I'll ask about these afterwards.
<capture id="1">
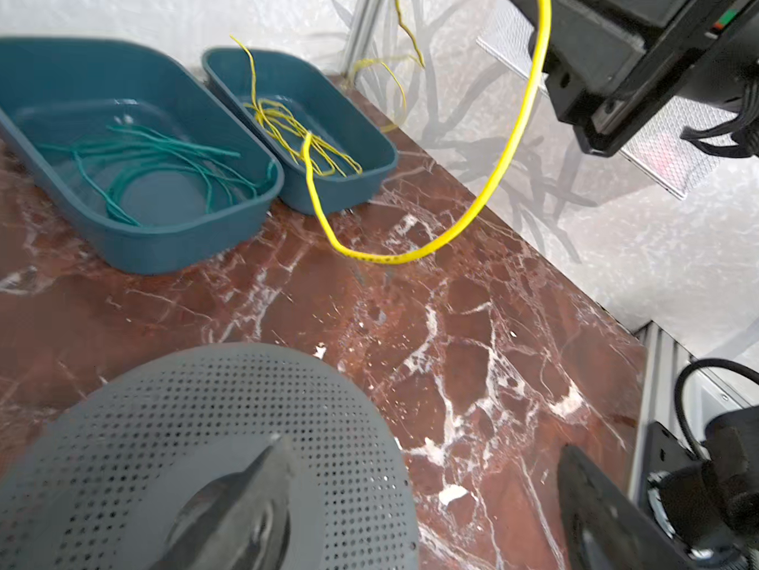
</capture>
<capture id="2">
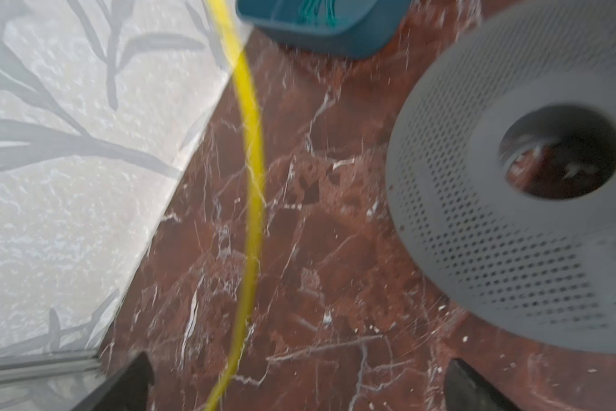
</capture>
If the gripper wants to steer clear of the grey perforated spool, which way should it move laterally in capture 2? left
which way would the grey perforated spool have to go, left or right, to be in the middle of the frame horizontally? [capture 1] right
